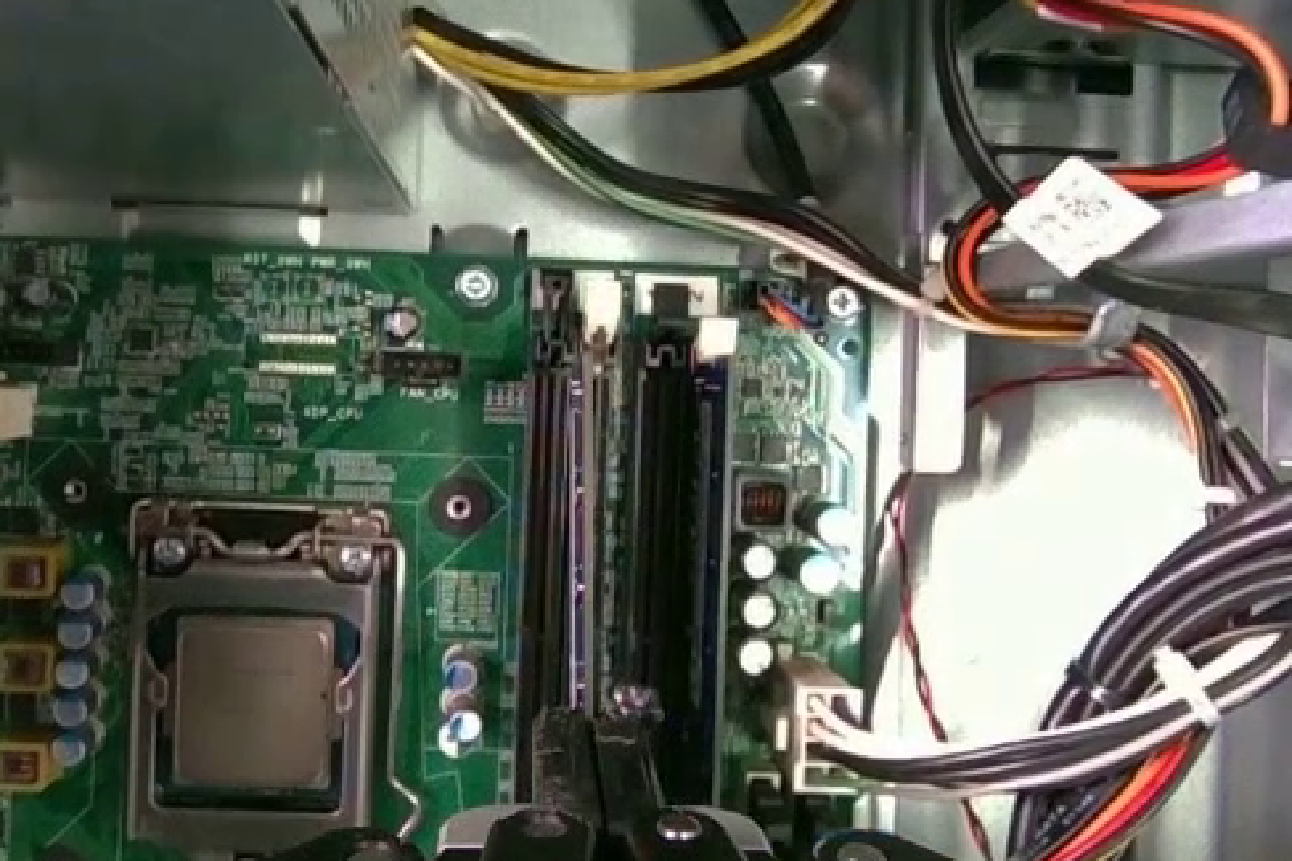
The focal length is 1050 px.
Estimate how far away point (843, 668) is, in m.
0.20
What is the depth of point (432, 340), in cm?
20.7
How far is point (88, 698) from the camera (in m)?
0.20
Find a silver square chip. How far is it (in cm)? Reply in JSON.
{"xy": [255, 674], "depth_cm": 19.9}
